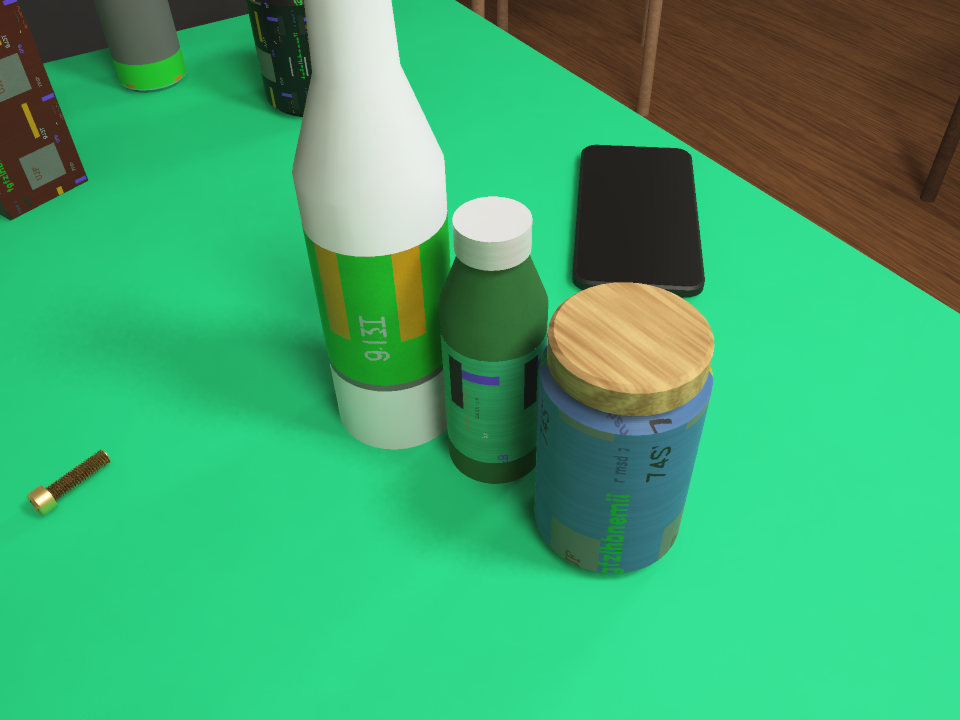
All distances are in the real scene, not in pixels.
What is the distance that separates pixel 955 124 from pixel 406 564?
1602 millimetres

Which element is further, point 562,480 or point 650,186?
point 650,186

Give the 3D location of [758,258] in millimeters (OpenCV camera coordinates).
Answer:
(167, -61, 514)

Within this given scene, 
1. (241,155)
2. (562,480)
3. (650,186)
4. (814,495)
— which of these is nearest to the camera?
(562,480)

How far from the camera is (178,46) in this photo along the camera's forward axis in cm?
68.7

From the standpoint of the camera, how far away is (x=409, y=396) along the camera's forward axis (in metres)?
0.389

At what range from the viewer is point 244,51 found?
74.1 cm

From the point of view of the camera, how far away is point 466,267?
0.325 metres

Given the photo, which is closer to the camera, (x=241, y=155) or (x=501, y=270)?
(x=501, y=270)

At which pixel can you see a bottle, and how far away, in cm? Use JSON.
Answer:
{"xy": [492, 341], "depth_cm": 33.4}

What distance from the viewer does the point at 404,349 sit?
368 millimetres

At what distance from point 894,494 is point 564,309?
0.190 metres

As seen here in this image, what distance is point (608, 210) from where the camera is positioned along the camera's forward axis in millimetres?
539

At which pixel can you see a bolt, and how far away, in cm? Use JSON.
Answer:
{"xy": [66, 483], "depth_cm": 39.0}

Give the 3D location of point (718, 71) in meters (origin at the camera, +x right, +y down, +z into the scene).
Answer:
(0.592, -0.716, 2.124)

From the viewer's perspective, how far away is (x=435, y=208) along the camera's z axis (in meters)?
0.335

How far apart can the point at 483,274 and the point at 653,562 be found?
0.140 m

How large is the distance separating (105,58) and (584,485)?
2.074ft

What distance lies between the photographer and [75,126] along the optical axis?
65.1cm
